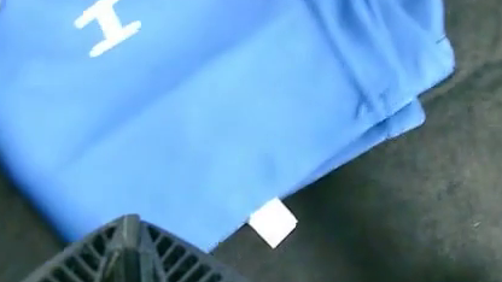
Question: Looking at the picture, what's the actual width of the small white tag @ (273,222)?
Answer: 16mm.

